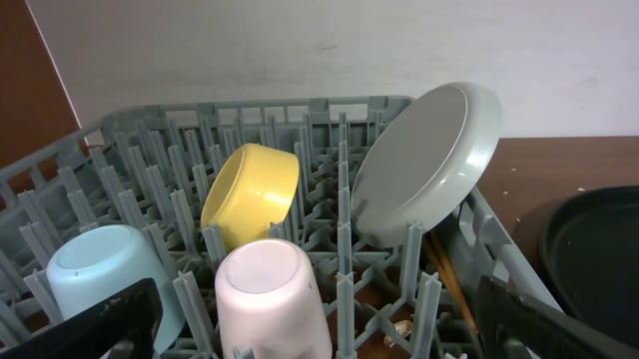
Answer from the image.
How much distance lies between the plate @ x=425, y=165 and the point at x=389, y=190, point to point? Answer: 44 millimeters
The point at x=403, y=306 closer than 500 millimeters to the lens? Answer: yep
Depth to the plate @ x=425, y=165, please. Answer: 263 millimeters
